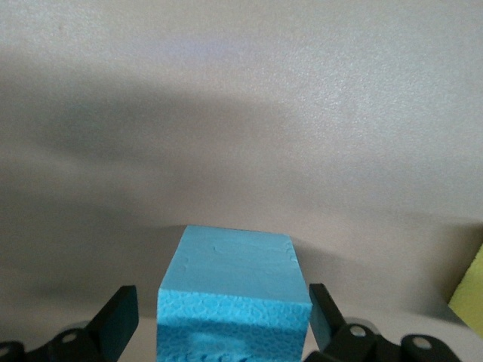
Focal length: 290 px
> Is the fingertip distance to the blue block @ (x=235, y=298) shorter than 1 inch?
No
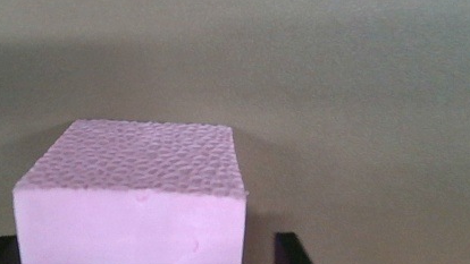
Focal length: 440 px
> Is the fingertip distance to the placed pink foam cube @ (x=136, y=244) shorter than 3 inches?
Yes
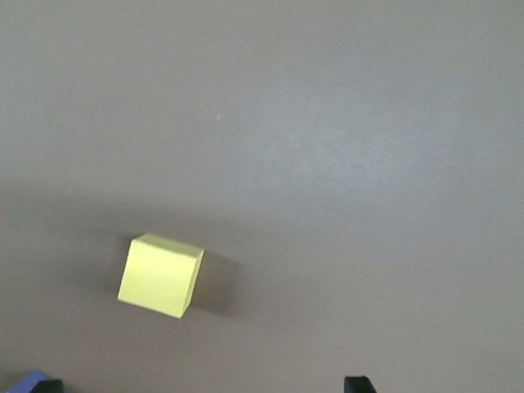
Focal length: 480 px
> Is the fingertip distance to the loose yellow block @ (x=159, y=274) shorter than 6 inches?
No
